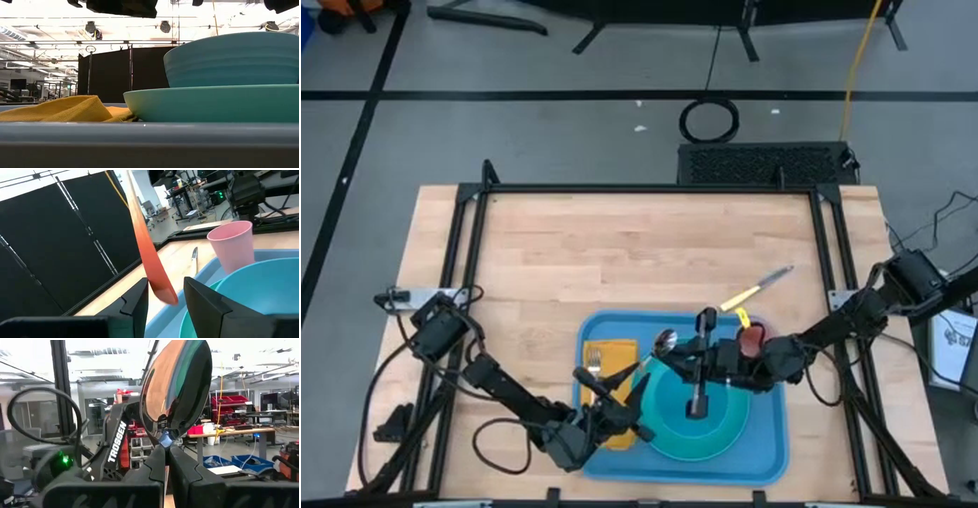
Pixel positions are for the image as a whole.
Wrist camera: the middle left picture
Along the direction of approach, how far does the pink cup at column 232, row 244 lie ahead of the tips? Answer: 16.3 centimetres.
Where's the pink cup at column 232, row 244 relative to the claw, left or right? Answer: Right.
